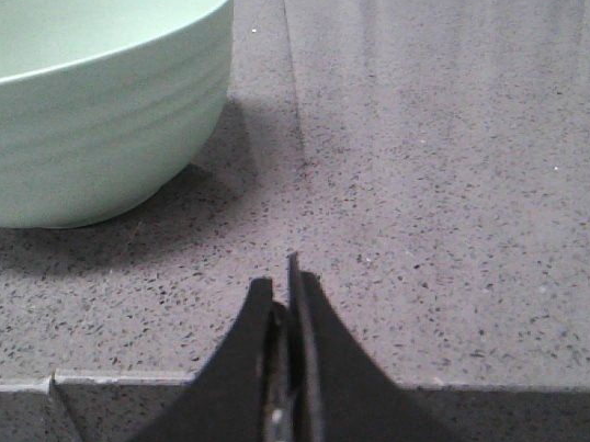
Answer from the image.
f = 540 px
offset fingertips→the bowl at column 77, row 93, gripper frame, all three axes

left 8cm, up 3cm, forward 10cm

